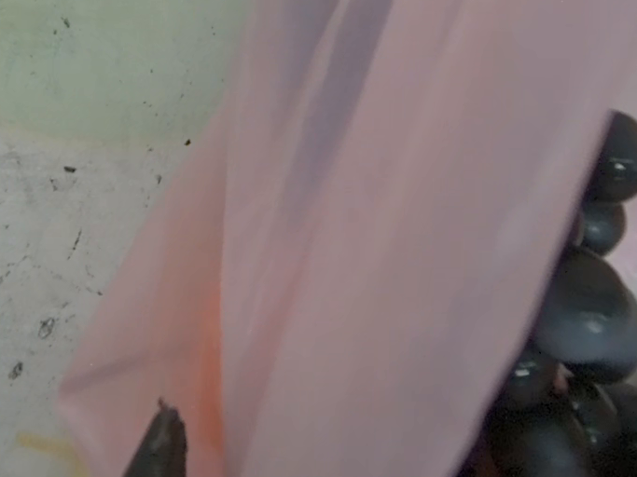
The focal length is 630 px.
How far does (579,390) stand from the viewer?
0.479 feet

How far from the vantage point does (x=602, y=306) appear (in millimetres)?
120

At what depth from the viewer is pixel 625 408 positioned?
0.516 ft

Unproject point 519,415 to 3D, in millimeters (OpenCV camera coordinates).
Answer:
(38, 30, 136)

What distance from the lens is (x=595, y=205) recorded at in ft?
0.45

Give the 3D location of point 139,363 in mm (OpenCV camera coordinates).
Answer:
(-46, 28, 166)

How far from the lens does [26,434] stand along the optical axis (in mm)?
162

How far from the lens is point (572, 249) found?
12.4cm

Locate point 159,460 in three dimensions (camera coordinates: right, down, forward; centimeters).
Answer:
(-2.0, 2.5, 8.3)

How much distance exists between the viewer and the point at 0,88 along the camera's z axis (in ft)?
0.56

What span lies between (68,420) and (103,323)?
2.2cm

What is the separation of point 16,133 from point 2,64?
0.067 feet

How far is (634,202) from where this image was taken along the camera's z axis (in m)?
0.18

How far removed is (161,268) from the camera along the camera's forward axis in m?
0.17
